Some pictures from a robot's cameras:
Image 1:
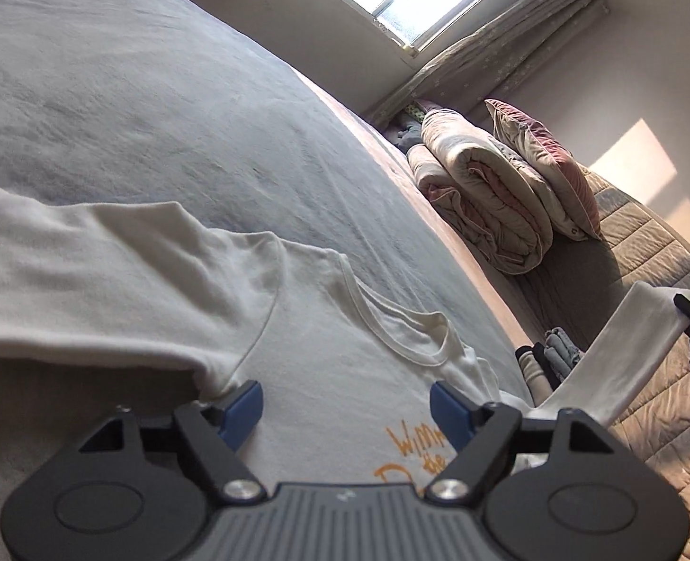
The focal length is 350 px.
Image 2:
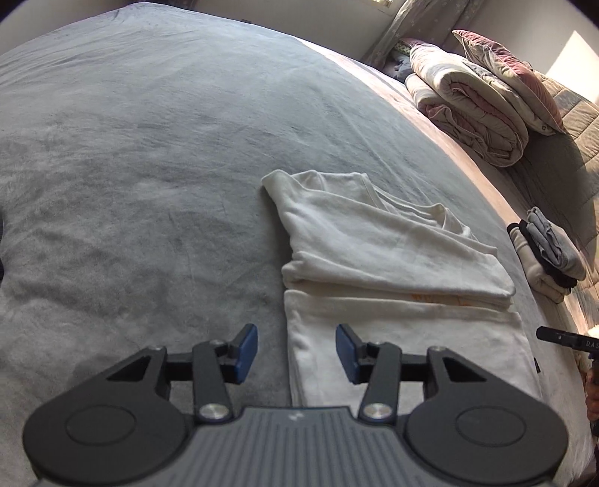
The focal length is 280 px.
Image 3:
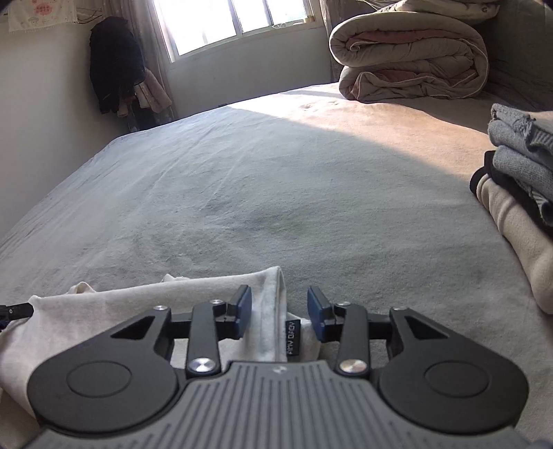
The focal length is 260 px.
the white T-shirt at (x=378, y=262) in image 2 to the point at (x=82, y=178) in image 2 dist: 291 millimeters
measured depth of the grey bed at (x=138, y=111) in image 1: 255 millimeters
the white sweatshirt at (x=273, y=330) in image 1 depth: 209 millimeters
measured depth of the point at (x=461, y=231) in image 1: 1043 millimeters
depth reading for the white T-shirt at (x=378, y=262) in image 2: 253 millimeters
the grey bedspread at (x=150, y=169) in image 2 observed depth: 234 millimeters
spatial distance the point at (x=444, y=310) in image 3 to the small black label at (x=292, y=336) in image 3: 110 millimeters
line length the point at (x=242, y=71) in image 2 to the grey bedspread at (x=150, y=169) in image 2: 388 millimeters
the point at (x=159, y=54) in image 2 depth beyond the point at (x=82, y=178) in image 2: 223 millimeters
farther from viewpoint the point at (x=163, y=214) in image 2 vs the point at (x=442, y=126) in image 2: the point at (x=442, y=126) in image 2
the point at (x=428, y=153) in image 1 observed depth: 1204 millimeters
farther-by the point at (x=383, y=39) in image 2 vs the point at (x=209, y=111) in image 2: 1279 millimeters
